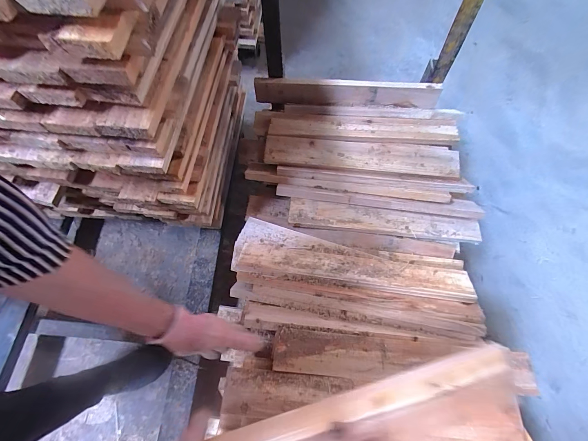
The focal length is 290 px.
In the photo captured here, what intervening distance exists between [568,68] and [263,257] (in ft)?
4.538

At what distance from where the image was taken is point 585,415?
0.770 meters

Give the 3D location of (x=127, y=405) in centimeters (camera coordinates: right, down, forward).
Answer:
(-43.6, 48.3, 74.9)

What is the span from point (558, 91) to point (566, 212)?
505 mm

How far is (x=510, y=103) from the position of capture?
46.23 inches

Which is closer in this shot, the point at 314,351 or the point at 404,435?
the point at 404,435

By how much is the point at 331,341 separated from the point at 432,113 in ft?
2.146

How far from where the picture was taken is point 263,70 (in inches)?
52.15

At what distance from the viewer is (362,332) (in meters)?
0.550

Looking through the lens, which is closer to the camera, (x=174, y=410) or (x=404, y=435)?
(x=404, y=435)

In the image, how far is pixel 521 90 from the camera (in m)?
1.171

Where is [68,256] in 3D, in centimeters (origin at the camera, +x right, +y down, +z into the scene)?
(-24.8, 3.9, 31.5)

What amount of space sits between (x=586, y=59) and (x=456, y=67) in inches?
18.85

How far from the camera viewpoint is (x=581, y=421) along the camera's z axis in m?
0.763

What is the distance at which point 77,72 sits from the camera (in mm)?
319

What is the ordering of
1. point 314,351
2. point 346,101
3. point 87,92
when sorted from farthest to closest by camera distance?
point 346,101 → point 314,351 → point 87,92

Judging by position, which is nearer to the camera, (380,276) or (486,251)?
(380,276)

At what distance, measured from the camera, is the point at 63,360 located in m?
0.790

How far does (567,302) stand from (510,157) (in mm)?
543

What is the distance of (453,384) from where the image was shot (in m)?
0.338

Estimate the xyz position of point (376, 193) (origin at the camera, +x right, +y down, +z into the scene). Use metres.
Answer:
(0.204, -0.067, 0.709)

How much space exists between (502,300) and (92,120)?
1.106 m

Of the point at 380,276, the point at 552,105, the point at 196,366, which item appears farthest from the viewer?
the point at 552,105
